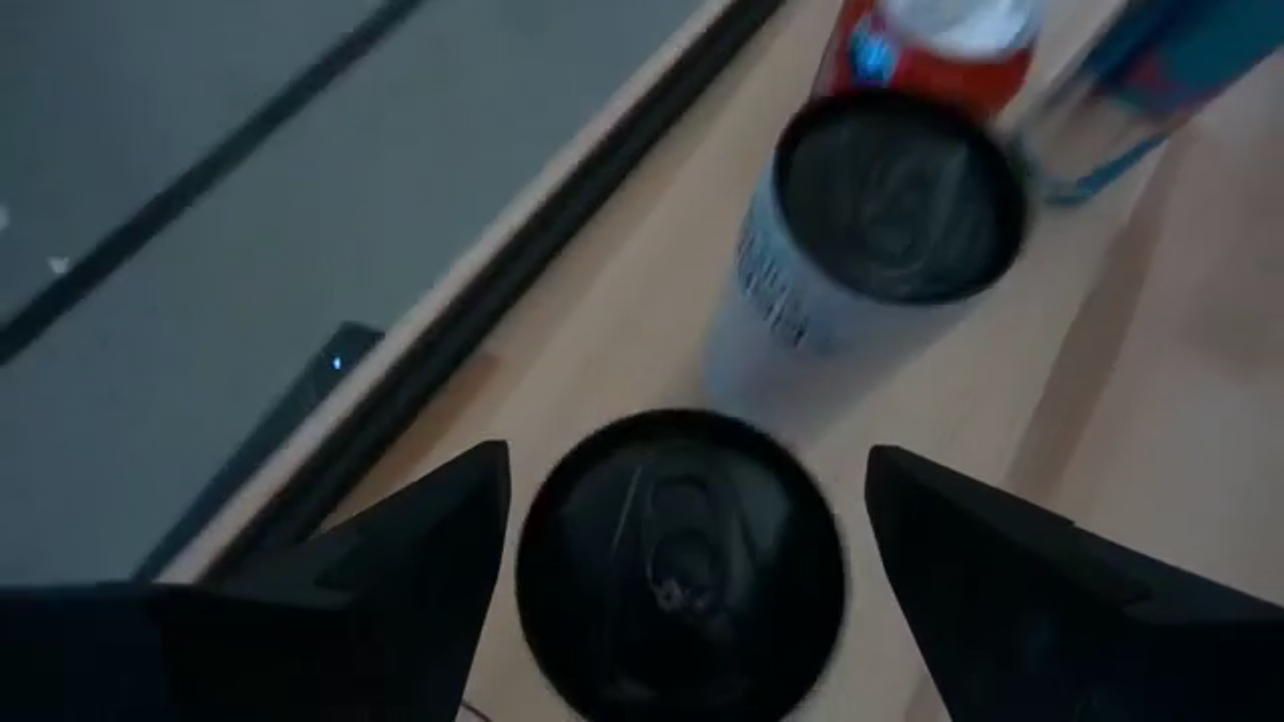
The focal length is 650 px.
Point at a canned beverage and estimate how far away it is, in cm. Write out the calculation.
Location: (885, 221)
Edges: (777, 148), (896, 336)
Size in the image = √((896 - 777)² + (336 - 148)²) = 222 px
Actual size ≈ 4.6 cm
Distance from the camera = focal length × actual size / size in the image = 650 × 4.6 / 222 = 13.5 cm
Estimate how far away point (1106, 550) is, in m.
0.070
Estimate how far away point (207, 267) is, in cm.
128.6
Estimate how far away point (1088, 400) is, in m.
0.334
